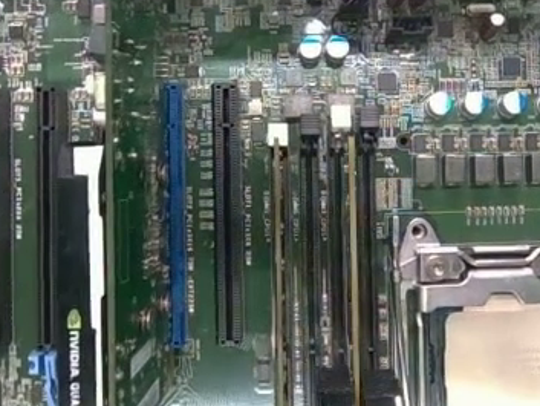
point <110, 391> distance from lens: 15 cm
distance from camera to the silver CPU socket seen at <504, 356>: 21 cm
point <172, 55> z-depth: 22 cm
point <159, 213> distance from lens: 19 cm
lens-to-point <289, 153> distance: 21 cm
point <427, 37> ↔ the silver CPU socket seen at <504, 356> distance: 12 cm
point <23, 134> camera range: 22 cm
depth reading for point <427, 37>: 21 cm
